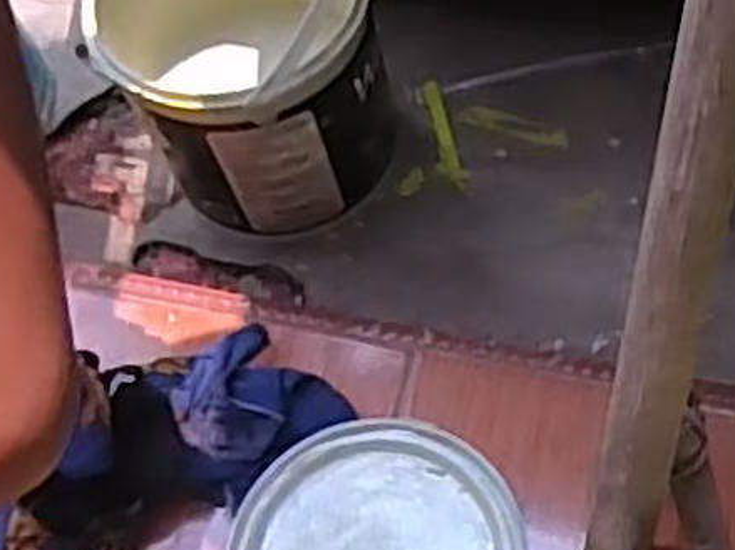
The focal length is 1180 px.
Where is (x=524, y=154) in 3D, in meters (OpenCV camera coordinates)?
(0.125, -0.096, 0.929)

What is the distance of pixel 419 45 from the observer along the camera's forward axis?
97.1 cm

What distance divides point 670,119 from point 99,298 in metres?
0.529

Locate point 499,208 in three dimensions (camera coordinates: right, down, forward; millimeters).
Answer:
(103, -52, 911)

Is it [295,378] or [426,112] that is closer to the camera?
[295,378]

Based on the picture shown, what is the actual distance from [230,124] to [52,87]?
0.301 m

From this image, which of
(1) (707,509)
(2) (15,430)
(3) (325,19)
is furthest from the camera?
(3) (325,19)

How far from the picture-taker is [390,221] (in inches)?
35.59

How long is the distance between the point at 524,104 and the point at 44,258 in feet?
1.935

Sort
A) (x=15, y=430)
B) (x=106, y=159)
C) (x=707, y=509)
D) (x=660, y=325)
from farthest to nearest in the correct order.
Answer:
(x=106, y=159), (x=707, y=509), (x=660, y=325), (x=15, y=430)

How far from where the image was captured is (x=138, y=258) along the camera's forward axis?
0.923 metres

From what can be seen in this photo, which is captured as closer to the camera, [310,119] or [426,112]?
[310,119]

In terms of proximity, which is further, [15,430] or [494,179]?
[494,179]

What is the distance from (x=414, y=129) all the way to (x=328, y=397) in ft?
0.849

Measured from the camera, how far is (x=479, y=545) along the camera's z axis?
2.349 ft

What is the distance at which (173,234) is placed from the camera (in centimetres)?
92.9

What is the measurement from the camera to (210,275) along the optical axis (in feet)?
2.977

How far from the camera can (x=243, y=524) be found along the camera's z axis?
74.7 centimetres

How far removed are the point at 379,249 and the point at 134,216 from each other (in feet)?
0.657

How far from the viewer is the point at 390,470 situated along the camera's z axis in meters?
0.749

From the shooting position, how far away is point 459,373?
30.85 inches

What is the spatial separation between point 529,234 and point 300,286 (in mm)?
178

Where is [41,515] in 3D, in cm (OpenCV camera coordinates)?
(-19.6, 14.6, 74.5)
